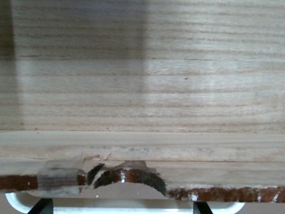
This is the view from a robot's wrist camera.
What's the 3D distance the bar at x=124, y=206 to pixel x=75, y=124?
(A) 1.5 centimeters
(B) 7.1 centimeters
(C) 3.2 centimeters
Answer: B
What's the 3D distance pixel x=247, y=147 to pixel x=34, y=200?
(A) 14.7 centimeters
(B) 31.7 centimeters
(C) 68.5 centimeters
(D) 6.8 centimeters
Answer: A
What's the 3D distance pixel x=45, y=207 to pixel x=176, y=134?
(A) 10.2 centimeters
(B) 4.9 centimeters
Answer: A
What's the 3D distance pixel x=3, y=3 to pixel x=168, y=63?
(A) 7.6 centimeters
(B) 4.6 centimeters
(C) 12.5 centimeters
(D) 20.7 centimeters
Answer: C
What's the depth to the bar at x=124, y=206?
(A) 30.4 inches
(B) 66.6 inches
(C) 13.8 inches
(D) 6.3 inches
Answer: D
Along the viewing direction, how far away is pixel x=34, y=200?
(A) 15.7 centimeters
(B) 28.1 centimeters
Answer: A
